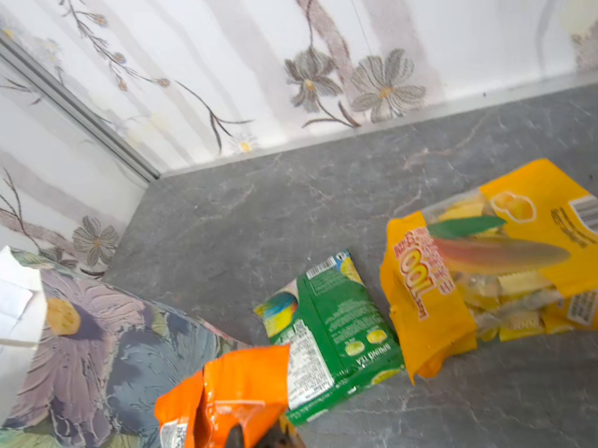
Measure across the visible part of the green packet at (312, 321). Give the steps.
True size ≈ 13.2 cm
Edge pixels: (291, 282), (351, 394)
Size in pixels = √((351 − 291)² + (394 − 282)²) = 127 px
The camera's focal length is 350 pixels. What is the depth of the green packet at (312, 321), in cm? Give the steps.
Distance from the camera = focal length × true size ÷ size in pixels = 350 × 13.2 ÷ 127 = 36.4 cm
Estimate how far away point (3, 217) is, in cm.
68.2
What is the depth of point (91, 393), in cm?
24.1
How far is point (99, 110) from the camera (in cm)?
76.6
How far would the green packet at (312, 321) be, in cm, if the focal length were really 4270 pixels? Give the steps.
Distance from the camera = focal length × true size ÷ size in pixels = 4270 × 13.2 ÷ 127 = 443.8 cm
